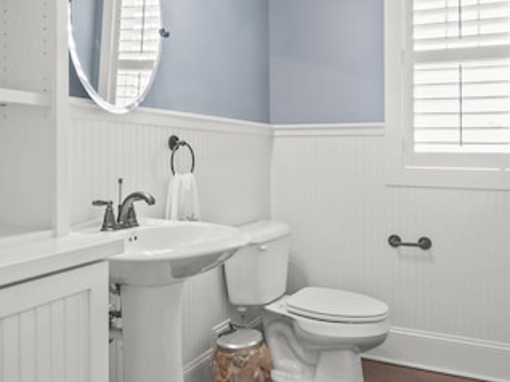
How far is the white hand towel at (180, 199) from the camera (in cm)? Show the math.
Opposite edges: (183, 172), (183, 220)
Physical size ≈ 19.7 cm
Size in pixels = 220 − 172 = 48 px
Focal length ≈ 470 px
Distance = focal length × physical size / size in pixels = 470 × 19.7 / 48 = 192.9 cm
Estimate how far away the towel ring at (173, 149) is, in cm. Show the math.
Opposite edges: (172, 134), (175, 172)
Physical size ≈ 16.2 cm
Size in pixels = √((175 − 172)² + (172 − 134)²) = 38 px
Distance = focal length × physical size / size in pixels = 470 × 16.2 / 38 = 200.4 cm
